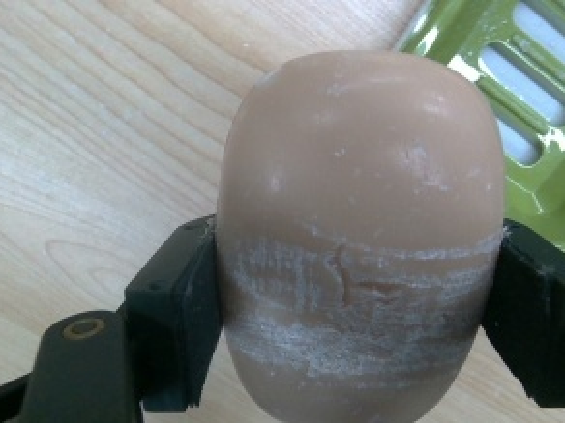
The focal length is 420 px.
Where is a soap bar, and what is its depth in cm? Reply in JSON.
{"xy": [360, 203], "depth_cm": 6.9}
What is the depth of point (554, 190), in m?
0.159
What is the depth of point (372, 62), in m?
0.070
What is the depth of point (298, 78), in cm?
7.1
